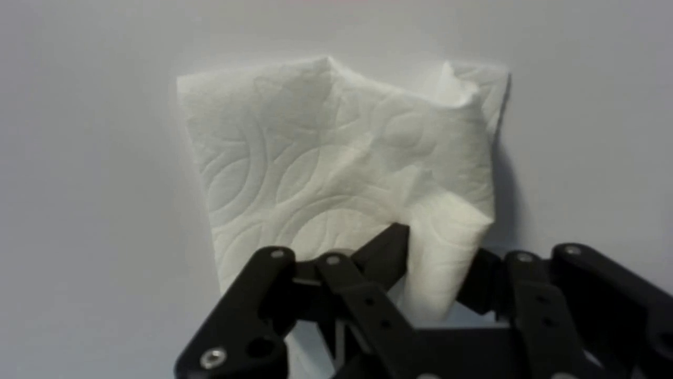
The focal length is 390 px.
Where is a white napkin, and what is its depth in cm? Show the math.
Position in the image: (335, 156)
Endpoints: (199, 171), (492, 195)
Size in the image = sqrt((492 - 199)^2 + (195 - 171)^2) = 294 px
True size: about 10.7 cm
Depth = focal length * true size / size in the image = 390 * 10.7 / 294 = 14.2 cm
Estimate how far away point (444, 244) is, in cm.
13.7
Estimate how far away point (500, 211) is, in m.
0.158
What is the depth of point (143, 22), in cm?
12.7
